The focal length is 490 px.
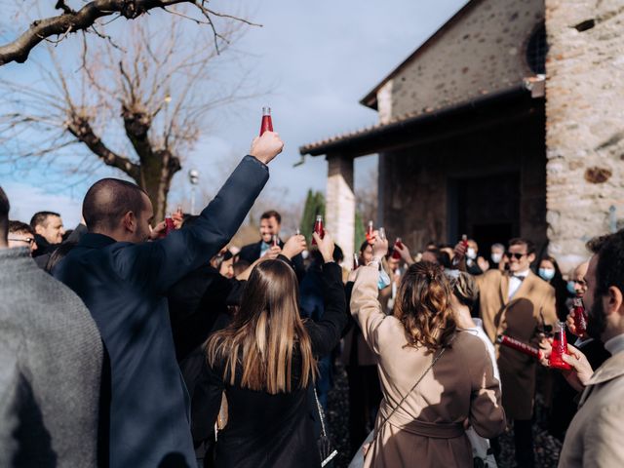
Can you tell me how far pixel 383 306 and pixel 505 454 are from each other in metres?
1.71

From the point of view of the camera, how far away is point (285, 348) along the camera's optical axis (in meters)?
2.07

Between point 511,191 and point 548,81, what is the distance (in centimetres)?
396

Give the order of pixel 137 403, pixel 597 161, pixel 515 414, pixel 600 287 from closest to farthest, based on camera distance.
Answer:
pixel 600 287, pixel 137 403, pixel 515 414, pixel 597 161

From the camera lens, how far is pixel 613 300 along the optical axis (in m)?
1.34

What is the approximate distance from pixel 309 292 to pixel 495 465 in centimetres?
184

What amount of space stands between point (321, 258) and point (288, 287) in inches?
45.8

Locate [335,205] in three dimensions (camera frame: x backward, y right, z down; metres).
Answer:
(-11.22, 0.54, -0.65)

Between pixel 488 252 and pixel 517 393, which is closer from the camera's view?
pixel 517 393

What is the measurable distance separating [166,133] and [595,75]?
7.05 metres

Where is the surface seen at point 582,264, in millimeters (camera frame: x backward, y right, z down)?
(-3951, 2164, 246)

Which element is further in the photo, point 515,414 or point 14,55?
point 515,414

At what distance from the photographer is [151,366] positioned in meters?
1.72

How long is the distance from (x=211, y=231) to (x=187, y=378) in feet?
3.78

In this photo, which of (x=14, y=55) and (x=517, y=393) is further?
(x=517, y=393)

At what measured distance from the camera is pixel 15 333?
3.78 feet

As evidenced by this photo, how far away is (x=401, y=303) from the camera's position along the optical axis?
2354 millimetres

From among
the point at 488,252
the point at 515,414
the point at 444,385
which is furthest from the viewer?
the point at 488,252

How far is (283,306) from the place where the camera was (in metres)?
2.14

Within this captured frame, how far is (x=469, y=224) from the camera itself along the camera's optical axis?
11.1 meters

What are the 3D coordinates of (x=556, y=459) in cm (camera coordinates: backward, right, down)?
(-439, 217, 201)

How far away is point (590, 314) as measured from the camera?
4.62 ft

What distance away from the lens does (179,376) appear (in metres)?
1.82
